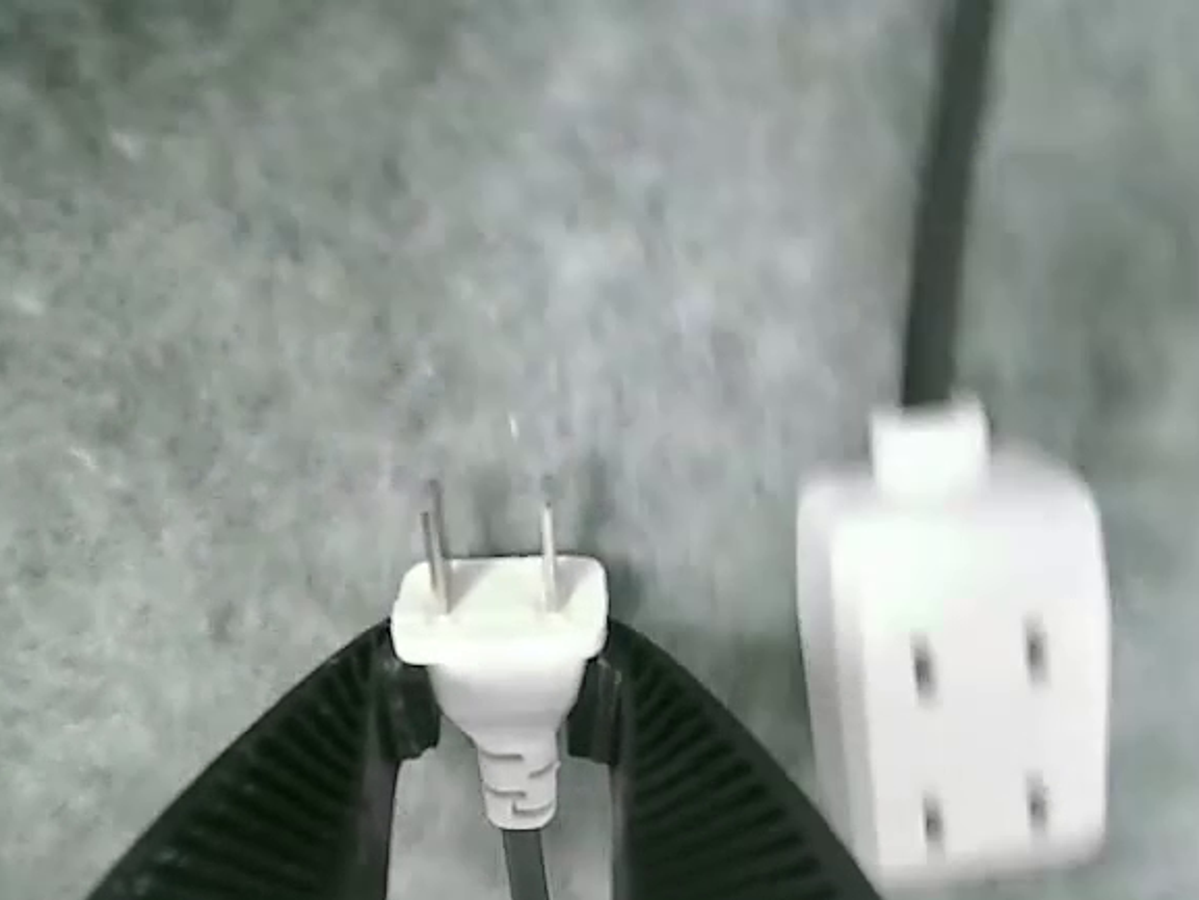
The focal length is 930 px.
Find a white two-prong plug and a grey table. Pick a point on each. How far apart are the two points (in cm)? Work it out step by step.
White two-prong plug: pixel (497, 620), depth ≈ 10.8 cm
Grey table: pixel (111, 310), depth ≈ 10.5 cm
Difference in the image plane ≈ 5.5 cm
Depth difference = 10.8 - 10.5 = 0.3 cm
Straight-line distance = √(difference in the image plane² + depth difference²) = √(5.5² + 0.3²) = 5.5 cm
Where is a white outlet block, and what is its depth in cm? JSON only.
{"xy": [956, 662], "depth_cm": 10.3}
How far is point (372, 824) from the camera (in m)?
0.096
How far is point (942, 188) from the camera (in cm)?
9.8
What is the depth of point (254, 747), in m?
0.100
